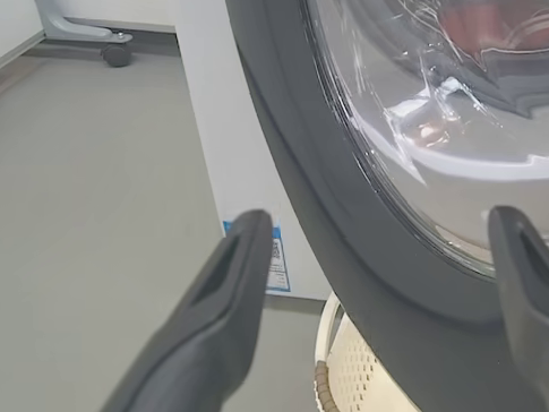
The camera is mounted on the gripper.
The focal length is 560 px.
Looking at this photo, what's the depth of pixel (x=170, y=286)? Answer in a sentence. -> It's roughly 0.710 meters from the lens.
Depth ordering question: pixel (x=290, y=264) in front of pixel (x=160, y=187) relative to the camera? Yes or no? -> Yes
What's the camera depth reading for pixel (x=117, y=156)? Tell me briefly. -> 0.940 meters.
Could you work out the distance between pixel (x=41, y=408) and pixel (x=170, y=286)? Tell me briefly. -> Roughly 0.181 meters in a straight line.
